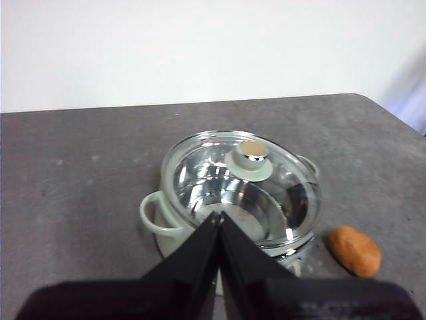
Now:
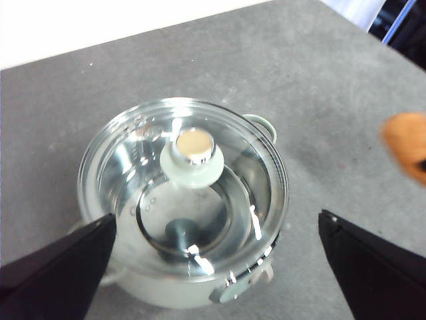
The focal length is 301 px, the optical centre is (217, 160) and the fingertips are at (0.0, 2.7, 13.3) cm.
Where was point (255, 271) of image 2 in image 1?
[287, 261]
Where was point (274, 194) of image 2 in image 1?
[309, 211]
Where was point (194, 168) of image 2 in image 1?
[249, 167]
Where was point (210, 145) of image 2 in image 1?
[264, 152]
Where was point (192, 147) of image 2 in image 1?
[251, 151]
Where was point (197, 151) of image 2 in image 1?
[254, 154]
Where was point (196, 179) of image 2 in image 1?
[249, 176]
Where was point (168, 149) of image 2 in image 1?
[232, 154]
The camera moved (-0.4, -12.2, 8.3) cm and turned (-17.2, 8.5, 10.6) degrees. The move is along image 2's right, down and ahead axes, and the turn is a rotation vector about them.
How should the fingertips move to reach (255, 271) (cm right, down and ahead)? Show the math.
In image 1: (287, 261)
Lens distortion: small
Without the rotation = (287, 261) rotated by (17.2, -8.5, -10.6) degrees = (247, 157)
Shift in y = 157 - 271 = -114 px
Pixels from centre = 157 - 160 = -3 px
Depth = (focal length * move down - pixels from centre * move ahead) / shift = (301 * (-12.2) - (-3) * 8.3) / (-114) = (-3672.2 - (-24.9)) / (-114) = -3647.3 / (-114) = 32.0 cm
Right of the camera = (x - centre x) * depth / focal length = (255 - 217) * 32.0 / 301 = 4.0 cm
Down from the camera = (y - centre y) * depth / focal length = (271 - 160) * 32.0 / 301 = 11.8 cm
From the fingertips = (right, down, depth) - fingertips = (4.0, 11.8, 32.0) - (0.0, 2.7, 13.3) = (4.0, 9.1, 18.7) cm
If I closed now, would that point be between the fingertips? no
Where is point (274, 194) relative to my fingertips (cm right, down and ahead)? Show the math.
In image 1: (309, 211)
Lens distortion: small
Without the rotation = (309, 211) rotated by (17.2, -8.5, -10.6) degrees = (261, 107)
Shift in y = 107 - 194 = -87 px
Pixels from centre = 107 - 160 = -53 px
Depth = (focal length * move down - pixels from centre * move ahead) / shift = (301 * (-12.2) - (-53) * 8.3) / (-87) = (-3672.2 - (-439.9)) / (-87) = -3232.3 / (-87) = 37.2 cm
Right of the camera = (x - centre x) * depth / focal length = (274 - 217) * 37.2 / 301 = 7.0 cm
Down from the camera = (y - centre y) * depth / focal length = (194 - 160) * 37.2 / 301 = 4.2 cm
From the fingertips = (right, down, depth) - fingertips = (7.0, 4.2, 37.2) - (0.0, 2.7, 13.3) = (7.0, 1.5, 23.9) cm
If I closed now, would that point be between the fingertips? no
